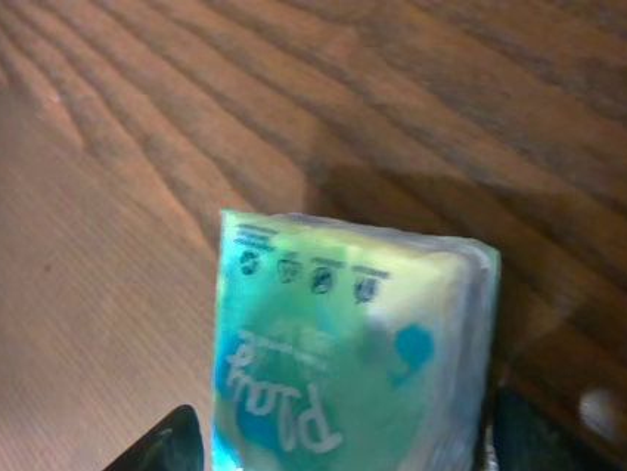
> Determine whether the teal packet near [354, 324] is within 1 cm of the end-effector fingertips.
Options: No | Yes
No
